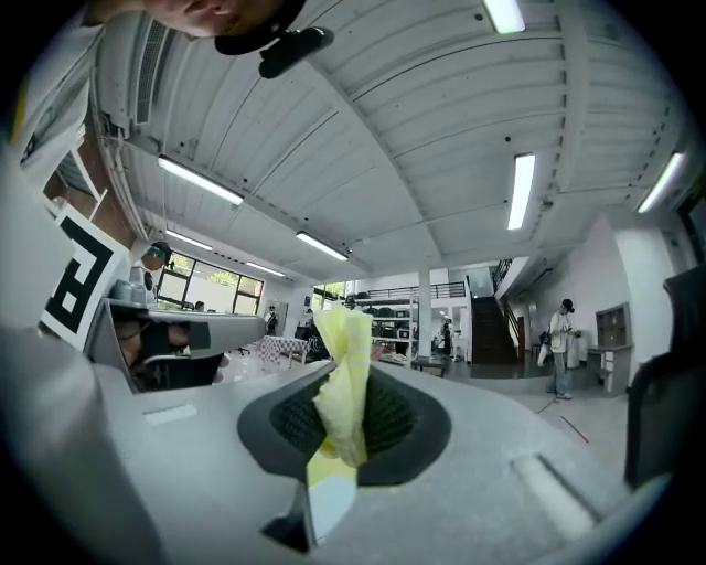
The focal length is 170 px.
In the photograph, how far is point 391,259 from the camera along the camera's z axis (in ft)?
12.97

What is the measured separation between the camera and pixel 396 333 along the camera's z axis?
3.22 metres

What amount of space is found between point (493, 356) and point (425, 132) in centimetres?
535.5

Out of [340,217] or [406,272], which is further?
[406,272]

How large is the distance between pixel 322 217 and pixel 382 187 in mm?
1156

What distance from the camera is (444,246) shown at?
10.191 feet

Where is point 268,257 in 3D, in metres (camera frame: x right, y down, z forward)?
(-2.234, -0.563, 4.327)

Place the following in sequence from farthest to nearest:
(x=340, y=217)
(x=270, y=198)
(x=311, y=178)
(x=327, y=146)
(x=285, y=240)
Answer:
(x=285, y=240) → (x=340, y=217) → (x=270, y=198) → (x=311, y=178) → (x=327, y=146)

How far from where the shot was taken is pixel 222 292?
4682 millimetres

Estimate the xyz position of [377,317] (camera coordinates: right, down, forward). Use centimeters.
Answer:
(62.0, 86.0, 355.7)

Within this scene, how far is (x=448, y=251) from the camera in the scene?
128.12 inches

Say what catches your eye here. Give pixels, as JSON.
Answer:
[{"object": "cloth", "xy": [344, 381]}]

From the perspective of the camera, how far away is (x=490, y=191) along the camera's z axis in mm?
1632

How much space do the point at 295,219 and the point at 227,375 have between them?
3042mm

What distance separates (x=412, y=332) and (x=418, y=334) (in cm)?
45.0

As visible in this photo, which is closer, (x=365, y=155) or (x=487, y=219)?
(x=365, y=155)

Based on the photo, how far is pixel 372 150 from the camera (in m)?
1.35

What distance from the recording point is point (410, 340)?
2.85 m
